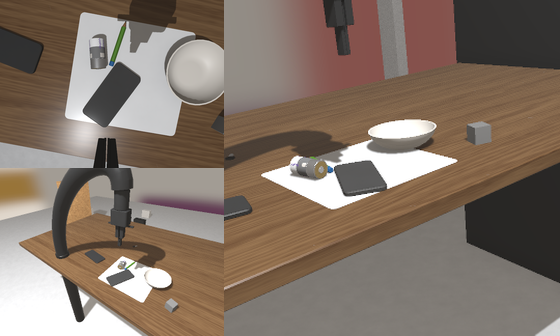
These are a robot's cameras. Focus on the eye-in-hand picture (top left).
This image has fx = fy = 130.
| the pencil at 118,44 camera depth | 28.2 cm |
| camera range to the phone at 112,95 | 29.1 cm |
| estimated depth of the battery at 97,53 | 26.0 cm |
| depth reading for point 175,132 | 30.7 cm |
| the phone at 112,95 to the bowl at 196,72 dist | 20.2 cm |
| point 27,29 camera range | 28.8 cm |
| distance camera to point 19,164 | 112.5 cm |
